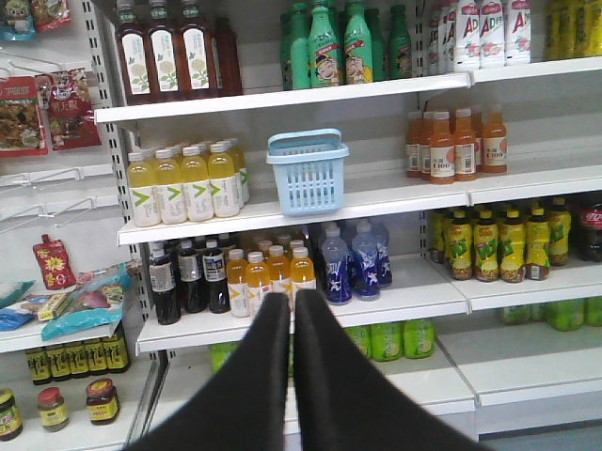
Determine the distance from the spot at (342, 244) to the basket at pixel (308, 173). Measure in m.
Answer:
0.27 m
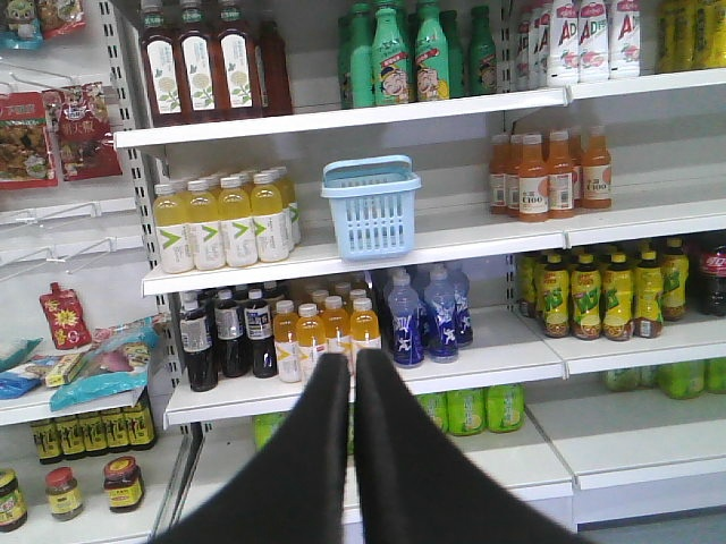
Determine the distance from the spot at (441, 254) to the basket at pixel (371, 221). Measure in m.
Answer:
0.18 m
